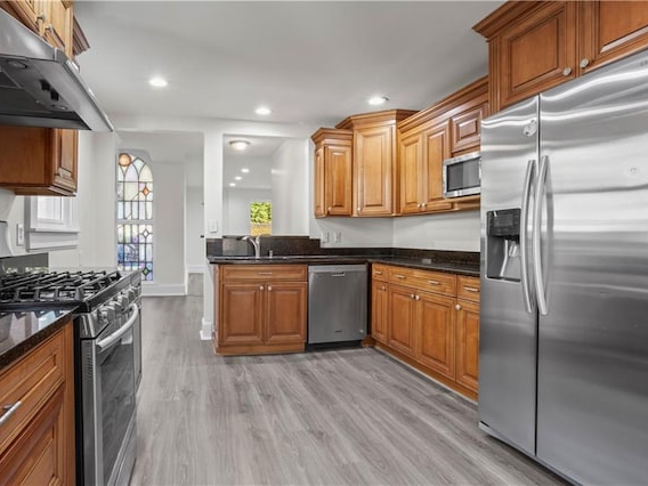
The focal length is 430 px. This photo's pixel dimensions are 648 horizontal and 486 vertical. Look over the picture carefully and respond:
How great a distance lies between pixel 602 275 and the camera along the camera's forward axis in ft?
5.56

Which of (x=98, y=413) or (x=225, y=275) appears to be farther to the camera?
(x=225, y=275)

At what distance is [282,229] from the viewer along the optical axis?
6.14 m

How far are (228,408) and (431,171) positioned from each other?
2.48 m

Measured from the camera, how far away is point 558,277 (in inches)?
74.0

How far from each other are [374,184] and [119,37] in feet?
8.37

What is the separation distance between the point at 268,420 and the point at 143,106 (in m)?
3.29

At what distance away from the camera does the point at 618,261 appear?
5.37ft

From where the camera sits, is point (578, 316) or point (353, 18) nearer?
point (578, 316)

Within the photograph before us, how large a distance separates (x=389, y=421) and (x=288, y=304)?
1.82m

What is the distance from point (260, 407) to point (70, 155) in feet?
6.34

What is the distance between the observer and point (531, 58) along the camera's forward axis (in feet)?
7.24

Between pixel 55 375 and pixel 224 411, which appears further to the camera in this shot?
pixel 224 411

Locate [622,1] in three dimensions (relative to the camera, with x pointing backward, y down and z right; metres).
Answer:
(-1.74, -1.00, 1.23)

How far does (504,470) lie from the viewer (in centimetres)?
206

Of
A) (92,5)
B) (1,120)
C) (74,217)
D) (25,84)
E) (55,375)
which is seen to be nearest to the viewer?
(55,375)

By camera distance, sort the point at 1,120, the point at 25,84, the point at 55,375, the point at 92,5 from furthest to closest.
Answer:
the point at 92,5 > the point at 1,120 > the point at 25,84 > the point at 55,375

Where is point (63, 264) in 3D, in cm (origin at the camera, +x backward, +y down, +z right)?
(-368, 18, -219)

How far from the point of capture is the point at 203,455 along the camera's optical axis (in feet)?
7.33

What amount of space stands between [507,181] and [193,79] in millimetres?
2623

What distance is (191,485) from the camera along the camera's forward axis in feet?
6.45

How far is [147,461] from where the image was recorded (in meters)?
2.18

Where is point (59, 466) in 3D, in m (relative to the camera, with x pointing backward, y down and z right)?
(-1.29, 0.66, -0.78)
